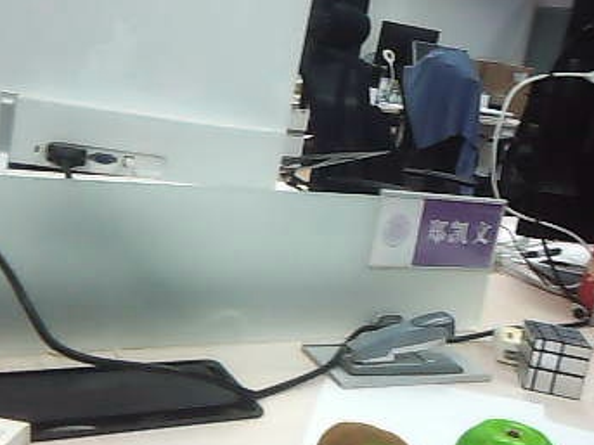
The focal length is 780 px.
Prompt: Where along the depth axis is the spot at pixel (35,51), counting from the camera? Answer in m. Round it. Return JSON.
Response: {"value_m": 0.82}

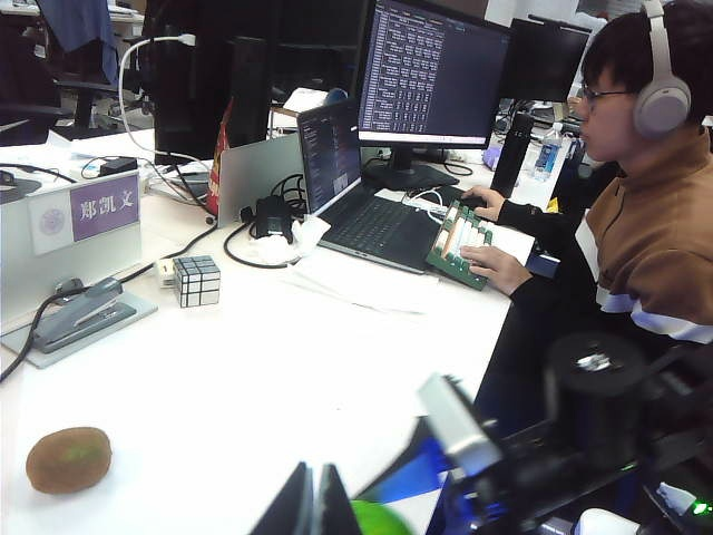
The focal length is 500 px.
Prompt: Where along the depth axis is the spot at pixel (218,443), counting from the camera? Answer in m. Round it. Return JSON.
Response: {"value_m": 0.56}

